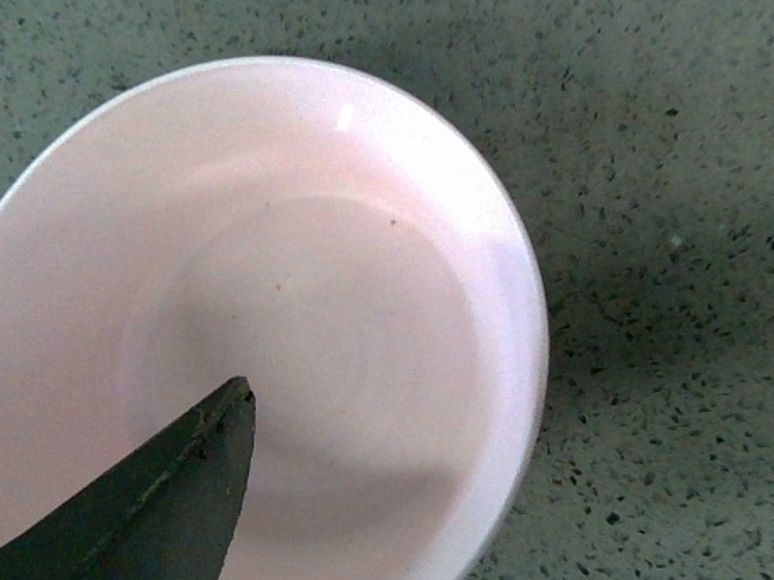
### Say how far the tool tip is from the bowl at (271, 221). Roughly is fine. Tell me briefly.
Around 3 in, I'd say.

